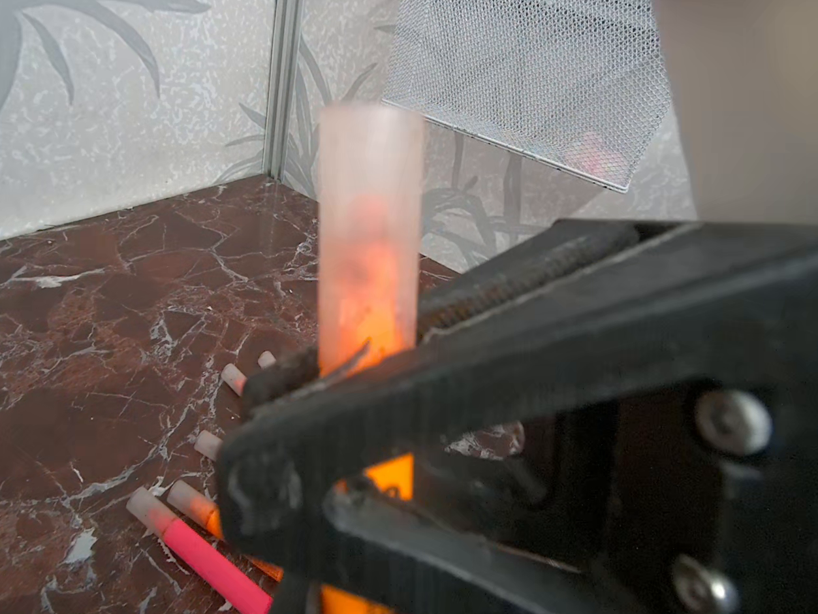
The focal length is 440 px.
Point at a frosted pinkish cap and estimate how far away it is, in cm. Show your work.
Position in the image: (147, 507)
Edge pixels: (132, 495), (167, 526)
Apparent span = sqrt((167 - 132)^2 + (526 - 495)^2) = 47 px
True span: about 3.3 cm
Distance from the camera = focal length * true span / apparent span = 440 * 3.3 / 47 = 30.9 cm
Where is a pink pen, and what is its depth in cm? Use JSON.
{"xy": [234, 586], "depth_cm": 27.1}
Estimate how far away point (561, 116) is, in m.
0.599
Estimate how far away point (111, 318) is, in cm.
44.5
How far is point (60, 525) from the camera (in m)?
0.288
